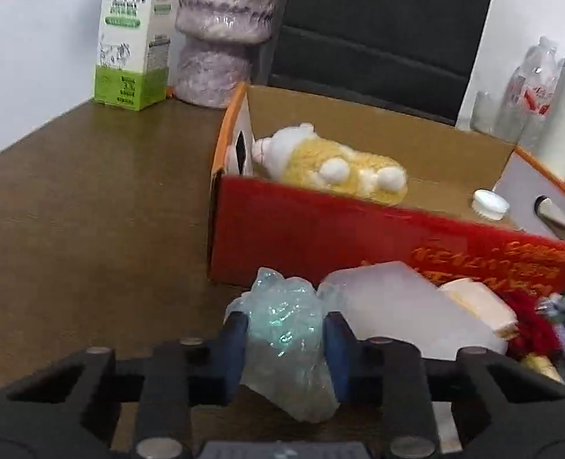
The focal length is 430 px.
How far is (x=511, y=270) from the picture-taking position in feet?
0.849

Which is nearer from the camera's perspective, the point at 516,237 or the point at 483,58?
the point at 516,237

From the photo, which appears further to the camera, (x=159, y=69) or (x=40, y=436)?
(x=159, y=69)

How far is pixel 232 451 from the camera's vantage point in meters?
0.060

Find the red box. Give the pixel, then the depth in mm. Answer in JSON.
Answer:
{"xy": [350, 234], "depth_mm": 237}

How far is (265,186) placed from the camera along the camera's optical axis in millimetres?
220

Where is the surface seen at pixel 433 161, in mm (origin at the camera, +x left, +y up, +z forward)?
(-169, 76, 460)

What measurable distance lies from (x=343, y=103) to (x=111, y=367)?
1.254ft

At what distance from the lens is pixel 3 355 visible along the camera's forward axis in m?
0.175

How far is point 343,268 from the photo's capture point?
0.822ft

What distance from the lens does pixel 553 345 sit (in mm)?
212

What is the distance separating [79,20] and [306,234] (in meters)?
0.627

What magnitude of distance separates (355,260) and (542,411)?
187 mm

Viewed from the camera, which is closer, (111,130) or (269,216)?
(269,216)

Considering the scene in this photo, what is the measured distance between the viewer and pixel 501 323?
21.1cm

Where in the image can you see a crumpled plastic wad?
(283, 338)

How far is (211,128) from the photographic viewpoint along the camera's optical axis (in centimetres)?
49.2

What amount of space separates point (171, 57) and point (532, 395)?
587mm

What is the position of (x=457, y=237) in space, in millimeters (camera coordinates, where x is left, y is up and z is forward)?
(-104, -5, 242)
